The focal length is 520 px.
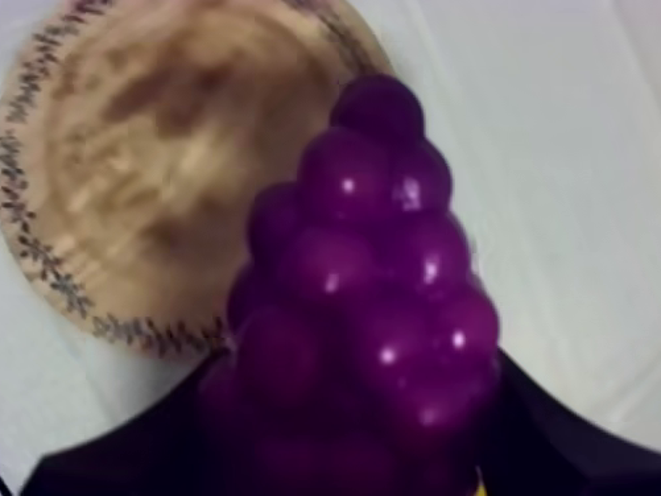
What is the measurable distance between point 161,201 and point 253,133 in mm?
80

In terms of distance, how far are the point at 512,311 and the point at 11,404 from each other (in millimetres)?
403

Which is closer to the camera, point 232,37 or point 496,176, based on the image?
point 232,37

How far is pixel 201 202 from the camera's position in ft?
1.14

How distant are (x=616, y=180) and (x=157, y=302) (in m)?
0.39

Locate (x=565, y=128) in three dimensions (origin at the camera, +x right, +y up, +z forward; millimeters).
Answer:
(195, 101, 389)

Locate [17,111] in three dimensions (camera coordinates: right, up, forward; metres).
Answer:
(-0.233, 0.100, 0.320)

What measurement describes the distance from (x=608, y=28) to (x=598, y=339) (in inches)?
11.35

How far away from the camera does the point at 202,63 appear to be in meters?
0.34

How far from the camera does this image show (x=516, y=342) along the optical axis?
15.35 inches

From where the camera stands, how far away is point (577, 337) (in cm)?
39.9

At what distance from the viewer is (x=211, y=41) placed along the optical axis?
0.34 meters

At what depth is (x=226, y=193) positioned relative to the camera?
1.148 ft

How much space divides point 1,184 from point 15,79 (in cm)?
7.8

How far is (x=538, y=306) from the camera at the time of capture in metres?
0.39

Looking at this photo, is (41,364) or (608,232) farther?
(608,232)

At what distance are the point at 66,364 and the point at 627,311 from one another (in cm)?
47.0

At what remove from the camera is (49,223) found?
328 millimetres

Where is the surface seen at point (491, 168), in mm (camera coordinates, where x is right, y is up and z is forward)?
(124, 62, 380)

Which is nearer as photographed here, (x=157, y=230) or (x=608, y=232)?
(x=157, y=230)

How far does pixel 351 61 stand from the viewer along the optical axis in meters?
0.36
